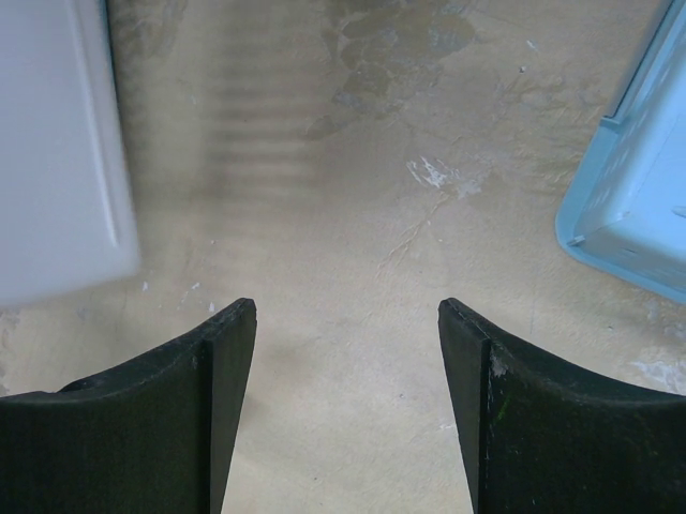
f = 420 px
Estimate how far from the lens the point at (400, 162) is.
249 mm
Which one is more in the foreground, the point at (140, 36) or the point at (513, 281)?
the point at (513, 281)
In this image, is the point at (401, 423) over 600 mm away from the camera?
nope
